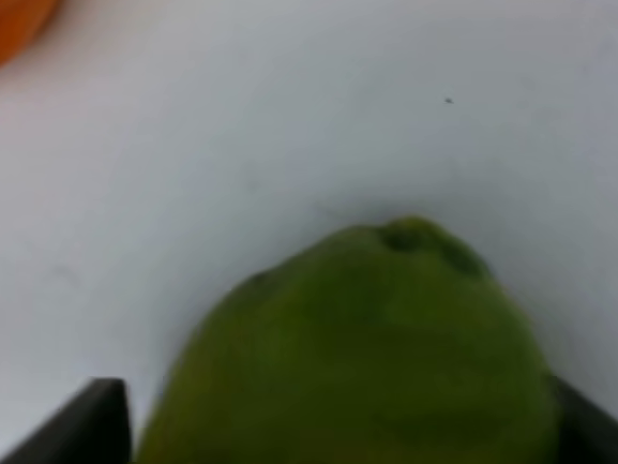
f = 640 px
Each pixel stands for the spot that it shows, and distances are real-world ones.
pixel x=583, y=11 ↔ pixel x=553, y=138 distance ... 25 millimeters.
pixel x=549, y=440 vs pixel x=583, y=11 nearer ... Pixel x=549, y=440.
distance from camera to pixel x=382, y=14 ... 134 millimeters.
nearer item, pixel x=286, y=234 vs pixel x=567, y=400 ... Pixel x=567, y=400.
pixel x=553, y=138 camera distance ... 131 millimeters.
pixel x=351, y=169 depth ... 138 millimeters.
